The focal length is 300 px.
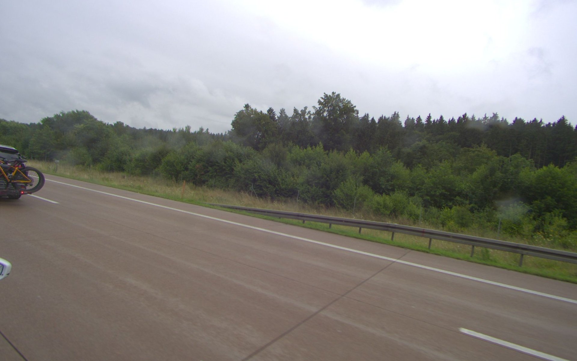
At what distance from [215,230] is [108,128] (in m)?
73.7

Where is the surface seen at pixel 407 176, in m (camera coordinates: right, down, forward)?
(13.16, -1.31, 33.08)

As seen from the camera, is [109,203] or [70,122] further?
[70,122]

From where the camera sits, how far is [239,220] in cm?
1184

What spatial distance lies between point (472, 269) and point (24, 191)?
473 inches

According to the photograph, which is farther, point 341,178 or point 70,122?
point 70,122

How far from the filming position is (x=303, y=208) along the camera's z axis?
25.6 meters

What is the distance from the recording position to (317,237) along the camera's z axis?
10251 millimetres

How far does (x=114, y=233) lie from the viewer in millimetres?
6696

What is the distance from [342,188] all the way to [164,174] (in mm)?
23046

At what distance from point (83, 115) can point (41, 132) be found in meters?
10.2

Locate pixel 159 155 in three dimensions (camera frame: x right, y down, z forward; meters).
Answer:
(-18.84, -4.64, 42.93)

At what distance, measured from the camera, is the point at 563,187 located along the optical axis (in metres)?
25.5

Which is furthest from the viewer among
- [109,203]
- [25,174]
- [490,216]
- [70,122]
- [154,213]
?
[70,122]

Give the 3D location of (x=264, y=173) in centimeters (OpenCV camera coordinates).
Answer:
(-261, -148, 3010)

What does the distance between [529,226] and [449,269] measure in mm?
19636

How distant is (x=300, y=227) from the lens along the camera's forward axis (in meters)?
12.4

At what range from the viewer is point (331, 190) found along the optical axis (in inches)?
1098

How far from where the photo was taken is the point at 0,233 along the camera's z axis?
5.44 metres

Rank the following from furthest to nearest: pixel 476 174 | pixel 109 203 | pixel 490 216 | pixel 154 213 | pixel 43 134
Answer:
pixel 43 134
pixel 476 174
pixel 490 216
pixel 109 203
pixel 154 213

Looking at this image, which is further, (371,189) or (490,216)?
(371,189)

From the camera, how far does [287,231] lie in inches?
424

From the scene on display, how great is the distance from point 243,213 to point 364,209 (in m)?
11.9
